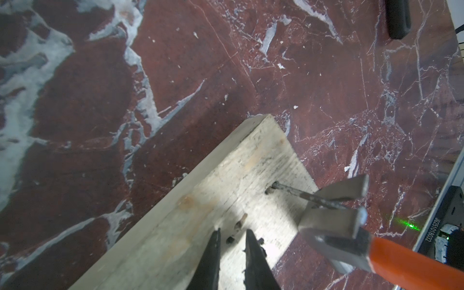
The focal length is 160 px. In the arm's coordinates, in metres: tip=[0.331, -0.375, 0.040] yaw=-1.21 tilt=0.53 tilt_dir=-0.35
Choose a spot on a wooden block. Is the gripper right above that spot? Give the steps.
Wooden block: at (200, 213)
Where the gripper would land: (228, 230)
Offset right in the picture ≈ -0.016 m
Offset up in the picture ≈ 0.014 m
Picture right, in the arm's axes = (cos(yaw), sin(yaw)) = (cos(-1.21), sin(-1.21)) = (0.353, -0.936)
Picture up, in the arm's axes = (-sin(yaw), cos(yaw)) = (0.936, 0.353)
Move = offset right * picture right + offset up * picture up = -0.016 * (0.353, -0.936) + 0.014 * (0.936, 0.353) = (0.007, 0.020) m
Target = tip + move = (0.331, -0.375) + (0.007, 0.020) = (0.338, -0.355) m
Distance to move = sqrt(0.007^2 + 0.020^2) = 0.021 m
Lined up (within 0.02 m)? 0.021 >= 0.02, so no
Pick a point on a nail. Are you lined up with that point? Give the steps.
Nail: at (293, 193)
Where the gripper would land: (228, 230)
Offset right in the picture ≈ 0.042 m
Offset up in the picture ≈ 0.021 m
Picture right, in the arm's axes = (cos(yaw), sin(yaw)) = (cos(-1.21), sin(-1.21)) = (0.353, -0.936)
Picture up, in the arm's axes = (-sin(yaw), cos(yaw)) = (0.936, 0.353)
Move = offset right * picture right + offset up * picture up = 0.042 * (0.353, -0.936) + 0.021 * (0.936, 0.353) = (0.034, -0.032) m
Target = tip + move = (0.331, -0.375) + (0.034, -0.032) = (0.365, -0.407) m
Distance to move = sqrt(0.034^2 + (-0.032)^2) = 0.047 m
Lined up (within 0.02 m)? 0.047 >= 0.02, so no
